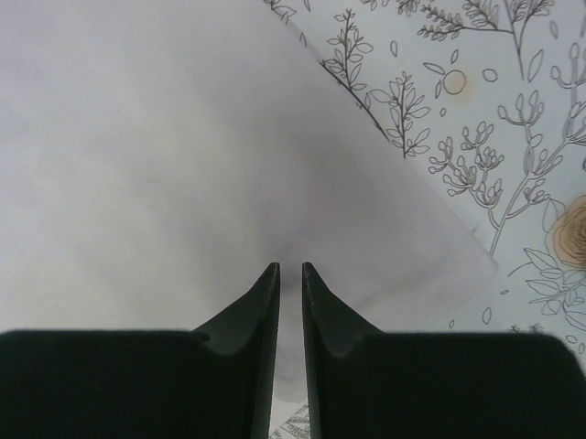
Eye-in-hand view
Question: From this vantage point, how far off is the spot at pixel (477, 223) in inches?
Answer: 6.4 inches

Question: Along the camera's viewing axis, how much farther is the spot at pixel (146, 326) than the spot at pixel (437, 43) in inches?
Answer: 2.0 inches

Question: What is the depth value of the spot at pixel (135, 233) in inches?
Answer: 6.7 inches

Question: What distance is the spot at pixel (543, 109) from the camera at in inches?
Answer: 5.7 inches

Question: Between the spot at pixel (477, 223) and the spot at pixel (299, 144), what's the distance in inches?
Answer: 3.5 inches

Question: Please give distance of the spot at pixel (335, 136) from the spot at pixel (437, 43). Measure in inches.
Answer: 2.0 inches

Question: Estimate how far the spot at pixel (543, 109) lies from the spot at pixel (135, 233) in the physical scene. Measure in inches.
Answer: 7.3 inches

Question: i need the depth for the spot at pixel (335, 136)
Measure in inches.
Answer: 5.9 inches

